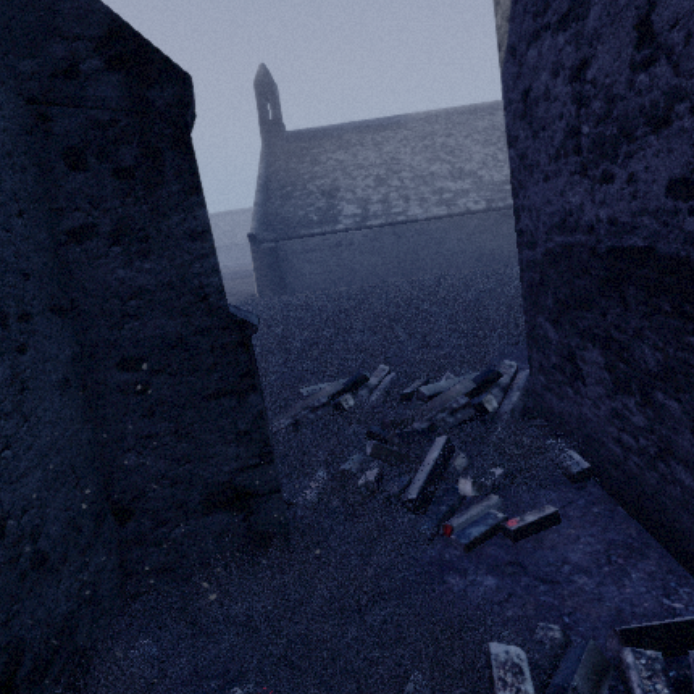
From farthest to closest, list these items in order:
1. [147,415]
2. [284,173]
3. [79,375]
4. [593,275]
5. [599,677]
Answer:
[284,173] > [593,275] > [147,415] > [79,375] > [599,677]

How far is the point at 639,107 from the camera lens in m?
3.34

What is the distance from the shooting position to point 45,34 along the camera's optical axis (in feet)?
10.4

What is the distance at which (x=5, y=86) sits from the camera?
10.1 ft

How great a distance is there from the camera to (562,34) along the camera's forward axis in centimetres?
422

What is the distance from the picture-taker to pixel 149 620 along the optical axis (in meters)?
3.84

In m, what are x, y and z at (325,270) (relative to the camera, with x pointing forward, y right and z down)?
(25.56, -1.09, -3.99)

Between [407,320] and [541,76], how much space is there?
8752 millimetres

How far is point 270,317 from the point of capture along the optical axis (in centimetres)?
1618

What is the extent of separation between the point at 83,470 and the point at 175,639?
139 centimetres

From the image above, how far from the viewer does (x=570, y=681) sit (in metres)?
2.83

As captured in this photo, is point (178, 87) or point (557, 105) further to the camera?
point (557, 105)

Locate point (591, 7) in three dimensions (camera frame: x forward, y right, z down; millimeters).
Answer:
(3677, 1861, -2595)

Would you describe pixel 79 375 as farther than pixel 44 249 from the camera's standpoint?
Yes

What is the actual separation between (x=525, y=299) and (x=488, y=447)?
1926 millimetres

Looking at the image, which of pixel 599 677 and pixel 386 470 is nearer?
pixel 599 677

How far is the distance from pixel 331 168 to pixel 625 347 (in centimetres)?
2553

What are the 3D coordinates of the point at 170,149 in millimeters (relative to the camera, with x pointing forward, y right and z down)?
(3572, -1273, -1441)

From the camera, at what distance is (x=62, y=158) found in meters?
3.38

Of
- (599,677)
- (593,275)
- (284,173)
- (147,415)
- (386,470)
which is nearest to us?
(599,677)

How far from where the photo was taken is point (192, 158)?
3.63 meters

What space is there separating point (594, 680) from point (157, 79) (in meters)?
4.57

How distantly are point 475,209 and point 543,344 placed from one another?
65.7 ft
